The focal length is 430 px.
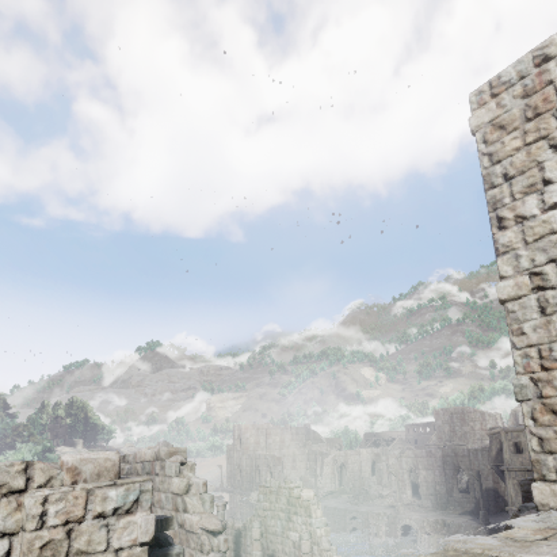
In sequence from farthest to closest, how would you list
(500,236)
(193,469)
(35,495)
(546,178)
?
(193,469) → (500,236) → (546,178) → (35,495)

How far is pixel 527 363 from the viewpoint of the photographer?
5.27m

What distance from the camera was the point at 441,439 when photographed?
68.0m

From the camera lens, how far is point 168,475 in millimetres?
11981

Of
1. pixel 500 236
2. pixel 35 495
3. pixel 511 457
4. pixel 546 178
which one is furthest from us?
pixel 511 457

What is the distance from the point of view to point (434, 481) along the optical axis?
46.2 meters

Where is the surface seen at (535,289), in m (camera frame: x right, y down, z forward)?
(3.32, 0.17, 5.39)

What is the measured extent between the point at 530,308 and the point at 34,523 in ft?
20.5

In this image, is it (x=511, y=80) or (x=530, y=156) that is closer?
(x=530, y=156)

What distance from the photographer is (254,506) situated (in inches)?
2571

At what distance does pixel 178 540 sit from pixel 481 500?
1410 inches

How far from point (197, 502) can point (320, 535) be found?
38.0ft

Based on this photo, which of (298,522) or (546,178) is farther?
(298,522)

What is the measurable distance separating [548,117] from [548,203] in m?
1.17

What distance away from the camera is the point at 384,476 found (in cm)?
5809

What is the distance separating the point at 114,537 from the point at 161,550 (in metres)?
0.82

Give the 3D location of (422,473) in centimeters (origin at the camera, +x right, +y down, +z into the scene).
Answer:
(1711, 2333, 4772)

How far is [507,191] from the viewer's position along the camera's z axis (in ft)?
19.7

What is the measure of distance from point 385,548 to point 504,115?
42407mm

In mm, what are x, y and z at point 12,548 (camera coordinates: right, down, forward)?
(-2765, 2837, 4371)

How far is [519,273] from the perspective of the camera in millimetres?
5618

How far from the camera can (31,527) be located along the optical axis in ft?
14.1
